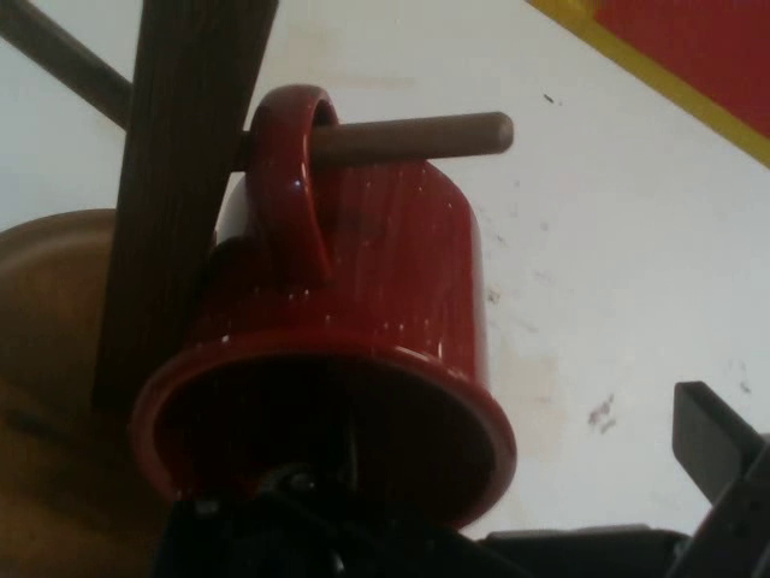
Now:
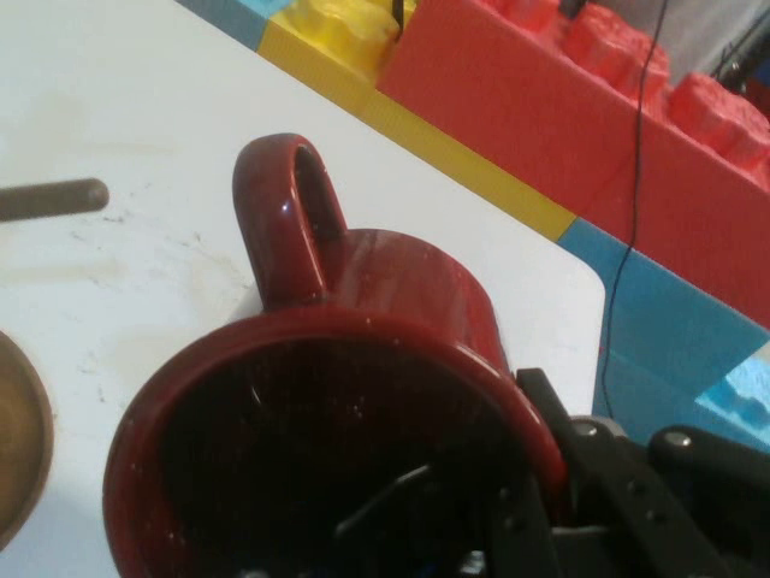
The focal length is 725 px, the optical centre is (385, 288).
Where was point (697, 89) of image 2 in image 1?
out of view
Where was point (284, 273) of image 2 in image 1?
moved
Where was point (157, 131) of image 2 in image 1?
[405, 61]
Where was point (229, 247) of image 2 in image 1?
[484, 192]
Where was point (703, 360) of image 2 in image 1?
out of view
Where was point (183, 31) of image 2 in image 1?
out of view
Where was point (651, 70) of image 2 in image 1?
out of view
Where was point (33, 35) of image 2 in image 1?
out of view
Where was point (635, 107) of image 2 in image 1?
out of view
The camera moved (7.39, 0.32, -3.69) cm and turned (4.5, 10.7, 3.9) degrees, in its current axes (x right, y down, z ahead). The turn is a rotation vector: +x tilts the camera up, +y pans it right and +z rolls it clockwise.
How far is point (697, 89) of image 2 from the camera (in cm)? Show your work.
In image 1: out of view, so can't triangulate
Depth: about 90.6 cm
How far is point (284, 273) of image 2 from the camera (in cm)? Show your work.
In image 1: it moved, so can't triangulate
Depth: about 13.0 cm
